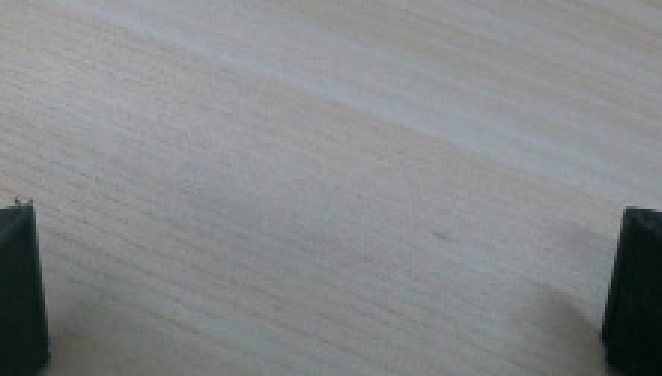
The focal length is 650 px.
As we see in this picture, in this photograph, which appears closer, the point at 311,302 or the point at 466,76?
the point at 311,302

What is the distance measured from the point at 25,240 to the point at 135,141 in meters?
0.043

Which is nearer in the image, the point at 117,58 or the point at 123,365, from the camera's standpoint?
the point at 123,365

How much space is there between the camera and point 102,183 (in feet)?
0.370

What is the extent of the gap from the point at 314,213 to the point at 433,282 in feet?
0.077

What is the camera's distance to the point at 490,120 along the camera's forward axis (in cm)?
12.8

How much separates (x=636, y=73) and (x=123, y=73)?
10.3cm

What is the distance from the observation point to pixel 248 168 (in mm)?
117

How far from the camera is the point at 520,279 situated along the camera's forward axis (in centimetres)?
11.2

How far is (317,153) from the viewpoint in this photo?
0.395 feet

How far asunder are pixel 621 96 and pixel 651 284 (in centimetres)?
5.9

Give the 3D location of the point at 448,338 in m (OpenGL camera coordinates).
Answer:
(0.019, -0.024, -0.106)

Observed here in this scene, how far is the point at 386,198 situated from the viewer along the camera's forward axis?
117 mm

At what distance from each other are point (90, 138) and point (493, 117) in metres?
0.077

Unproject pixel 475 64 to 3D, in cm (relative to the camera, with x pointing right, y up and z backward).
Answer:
(2.9, 2.5, -13.5)

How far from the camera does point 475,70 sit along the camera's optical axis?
134 mm

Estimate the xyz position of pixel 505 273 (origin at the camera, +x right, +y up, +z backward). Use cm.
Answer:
(2.9, -1.4, -11.3)

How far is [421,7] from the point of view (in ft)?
0.461

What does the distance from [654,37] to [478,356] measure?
0.270 ft

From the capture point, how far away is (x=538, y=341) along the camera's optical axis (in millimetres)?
107
